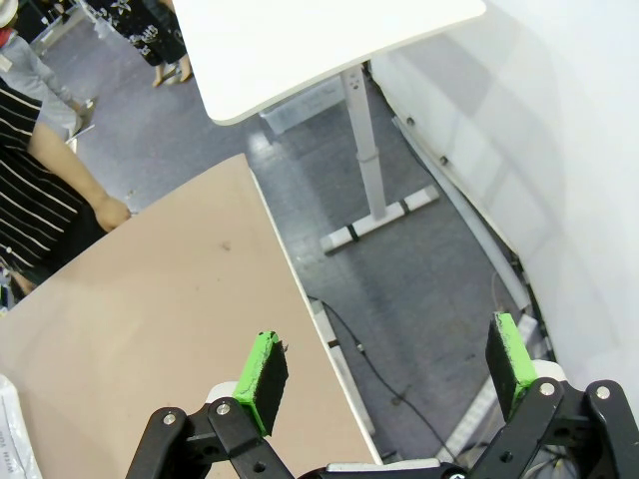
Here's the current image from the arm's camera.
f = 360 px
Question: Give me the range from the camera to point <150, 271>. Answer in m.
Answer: About 0.516 m.

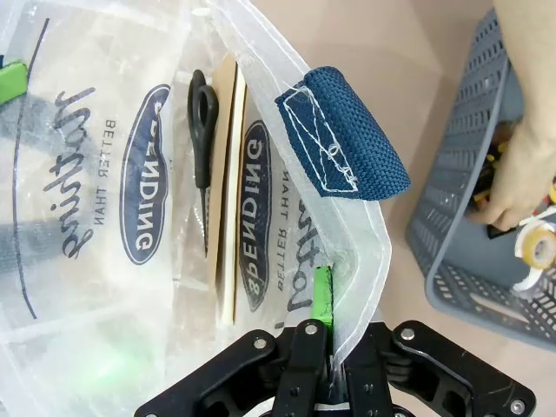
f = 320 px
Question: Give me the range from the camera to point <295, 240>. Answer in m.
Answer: About 0.151 m.

